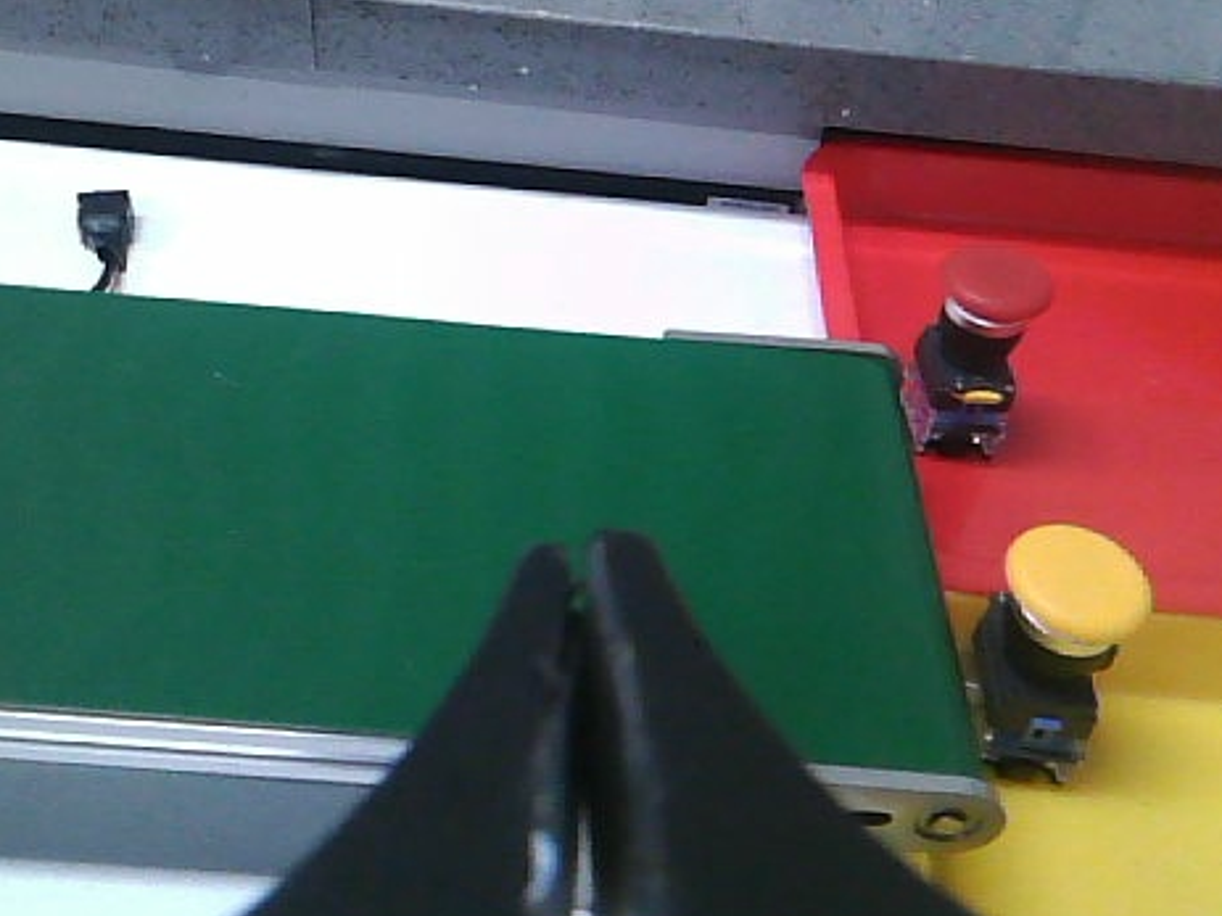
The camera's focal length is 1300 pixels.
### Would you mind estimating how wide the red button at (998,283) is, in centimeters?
3.6 cm

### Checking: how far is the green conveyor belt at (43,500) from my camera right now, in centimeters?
35.3 cm

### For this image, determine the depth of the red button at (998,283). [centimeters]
44.7 cm

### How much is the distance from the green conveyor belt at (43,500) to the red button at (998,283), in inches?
12.2 in

